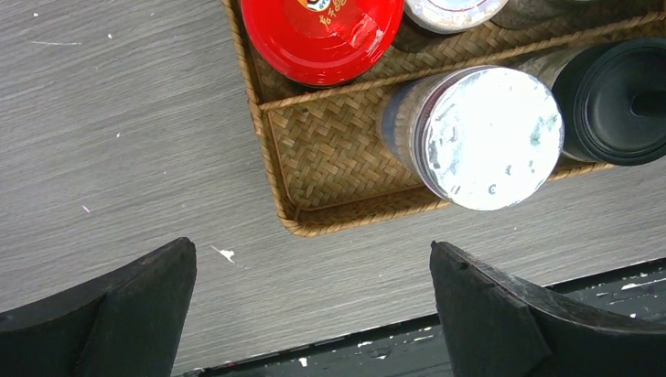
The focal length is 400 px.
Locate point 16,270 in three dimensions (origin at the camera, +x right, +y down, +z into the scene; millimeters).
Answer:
(-274, 71, 327)

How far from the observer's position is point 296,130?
0.999 feet

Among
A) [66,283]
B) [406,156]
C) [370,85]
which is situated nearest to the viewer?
[406,156]

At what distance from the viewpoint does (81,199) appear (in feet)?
1.031

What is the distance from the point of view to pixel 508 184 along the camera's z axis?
159 millimetres

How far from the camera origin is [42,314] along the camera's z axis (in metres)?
0.074

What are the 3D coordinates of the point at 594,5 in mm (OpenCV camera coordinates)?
(183, -128, 285)

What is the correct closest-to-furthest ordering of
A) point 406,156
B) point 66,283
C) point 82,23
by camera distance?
1. point 406,156
2. point 82,23
3. point 66,283

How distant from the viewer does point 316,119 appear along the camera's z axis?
303mm

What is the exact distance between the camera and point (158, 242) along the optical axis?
32.3 centimetres

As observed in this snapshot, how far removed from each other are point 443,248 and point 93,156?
28.9 centimetres

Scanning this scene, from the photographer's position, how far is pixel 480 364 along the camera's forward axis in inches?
4.11

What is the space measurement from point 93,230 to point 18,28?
161 mm

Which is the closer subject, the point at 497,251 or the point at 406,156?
the point at 406,156

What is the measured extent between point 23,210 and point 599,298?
19.28 inches

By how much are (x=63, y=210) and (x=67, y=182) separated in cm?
2.4

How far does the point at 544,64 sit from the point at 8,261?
0.433 meters

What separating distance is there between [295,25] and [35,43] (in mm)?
249

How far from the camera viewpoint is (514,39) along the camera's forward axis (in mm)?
293

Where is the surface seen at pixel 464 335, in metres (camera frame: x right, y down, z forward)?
(0.038, 0.043, 0.116)

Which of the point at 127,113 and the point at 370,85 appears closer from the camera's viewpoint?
the point at 370,85

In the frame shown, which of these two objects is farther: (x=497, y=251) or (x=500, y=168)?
(x=497, y=251)

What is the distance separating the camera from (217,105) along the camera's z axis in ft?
0.985
